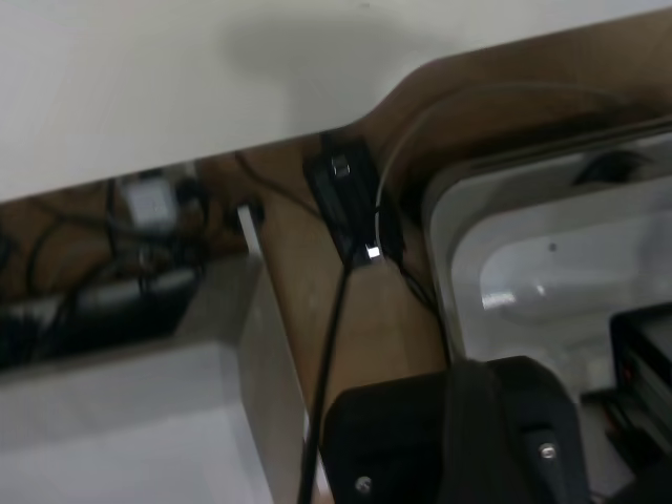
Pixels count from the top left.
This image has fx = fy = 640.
**Question:** Estimate how far from the lens the surface at (499, 27) is.
(A) 0.174 metres
(B) 0.738 metres
(C) 0.359 metres
(D) 1.520 metres
**Answer:** (C) 0.359 metres

**Question:** In this picture, how far from the camera is the surface at (509, 110)?
(A) 0.782 metres
(B) 0.508 metres
**Answer:** (A) 0.782 metres

**Question:** How far is the surface at (247, 163) from me, looking through this camera?
(A) 1.473 metres
(B) 0.759 metres
**Answer:** (B) 0.759 metres

